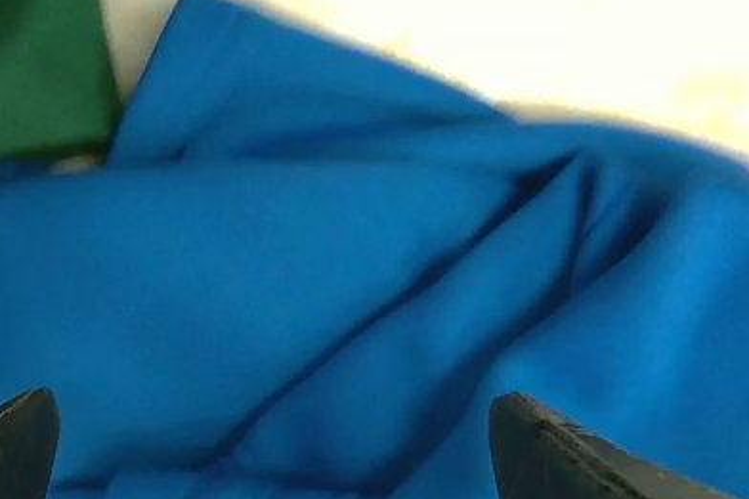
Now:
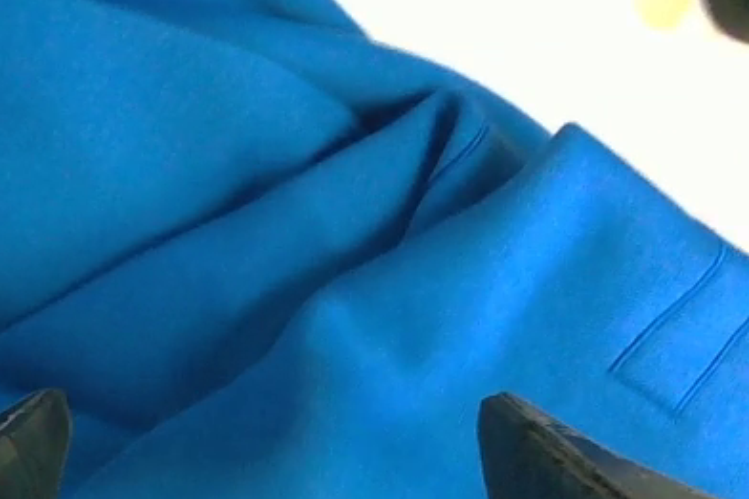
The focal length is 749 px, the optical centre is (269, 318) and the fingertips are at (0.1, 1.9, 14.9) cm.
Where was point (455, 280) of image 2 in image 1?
[621, 322]
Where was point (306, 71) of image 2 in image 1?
[461, 162]
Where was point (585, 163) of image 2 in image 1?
[714, 207]
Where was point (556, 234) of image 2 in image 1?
[709, 267]
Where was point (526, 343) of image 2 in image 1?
[704, 366]
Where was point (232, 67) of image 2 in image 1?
[393, 179]
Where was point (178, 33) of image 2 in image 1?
[341, 167]
